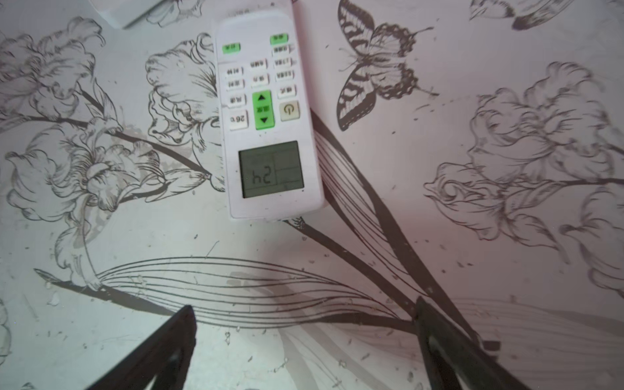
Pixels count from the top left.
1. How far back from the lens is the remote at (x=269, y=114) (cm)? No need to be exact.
It's 13 cm away.
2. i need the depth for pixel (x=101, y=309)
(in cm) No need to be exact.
Close to 13 cm.
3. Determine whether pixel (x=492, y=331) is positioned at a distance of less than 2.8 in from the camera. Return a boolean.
false
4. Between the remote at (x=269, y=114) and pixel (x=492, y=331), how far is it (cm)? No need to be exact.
Roughly 17 cm in a straight line.
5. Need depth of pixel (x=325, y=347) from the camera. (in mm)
125 mm from the camera.
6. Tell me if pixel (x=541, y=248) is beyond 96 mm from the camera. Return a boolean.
true
